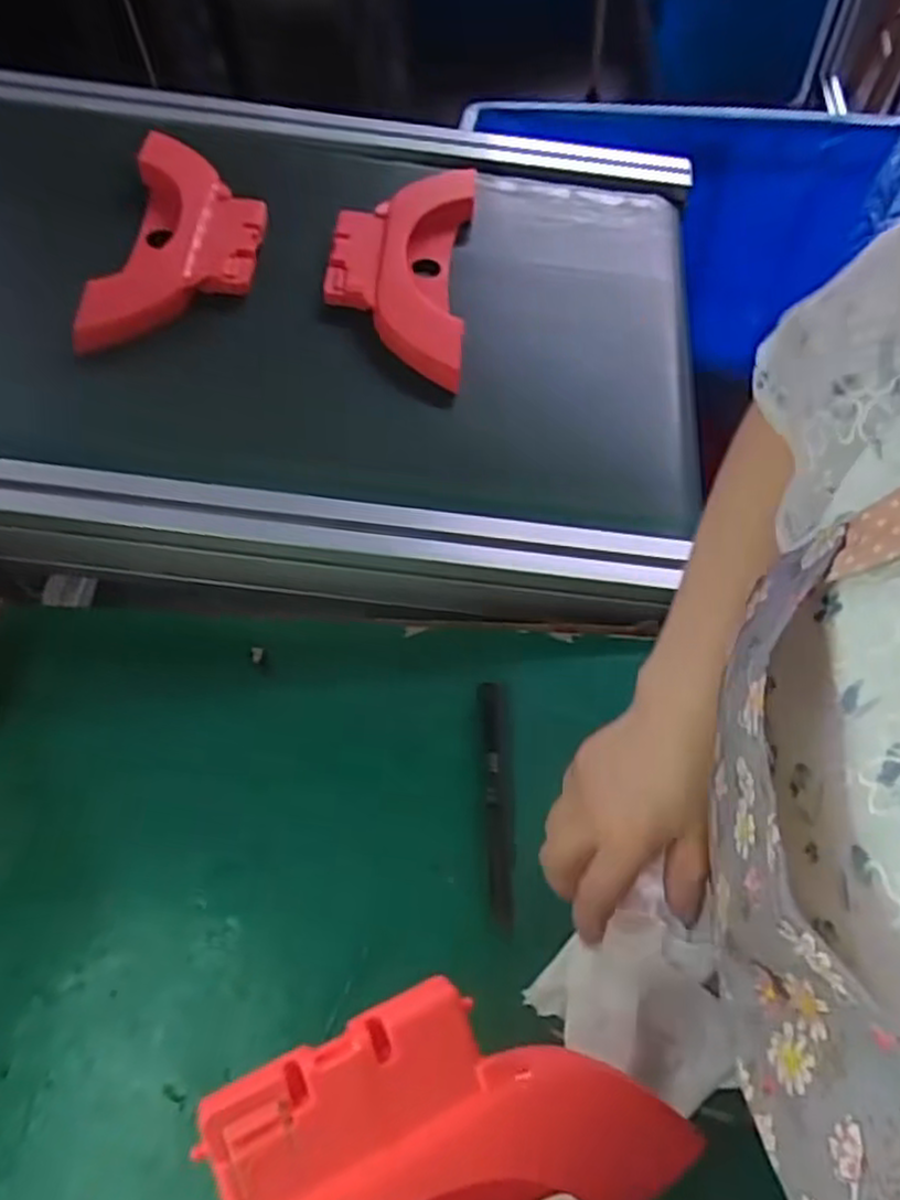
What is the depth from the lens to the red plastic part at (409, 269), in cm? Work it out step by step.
Edges: (469, 168), (451, 396)
Actual size across the line of sight: about 18.7 cm
Apparent size = sqrt((469 - 451)^2 + (396 - 168)^2) = 229 px
Focal length: about 800 px
Distance from the camera = focal length * actual size / apparent size = 800 * 18.7 / 229 = 65.3 cm
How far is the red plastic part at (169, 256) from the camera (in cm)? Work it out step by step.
Edges: (171, 136), (83, 356)
Actual size across the line of sight: about 19.3 cm
Apparent size = sqrt((171 - 83)^2 + (356 - 136)^2) = 237 px
Distance from the camera = focal length * actual size / apparent size = 800 * 19.3 / 237 = 65.1 cm
